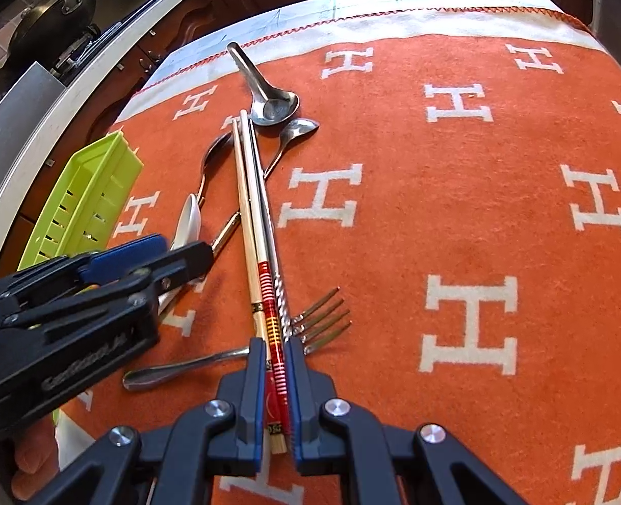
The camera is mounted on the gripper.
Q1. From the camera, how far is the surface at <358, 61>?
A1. roughly 23.4cm

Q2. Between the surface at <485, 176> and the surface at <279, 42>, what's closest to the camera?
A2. the surface at <485, 176>

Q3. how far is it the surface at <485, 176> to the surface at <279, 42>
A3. roughly 28.5cm

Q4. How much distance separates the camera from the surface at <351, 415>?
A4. roughly 7.4cm

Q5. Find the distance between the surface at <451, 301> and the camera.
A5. roughly 13.2cm

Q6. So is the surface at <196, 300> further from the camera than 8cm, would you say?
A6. yep

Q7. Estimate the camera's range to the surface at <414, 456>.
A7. roughly 6.3cm

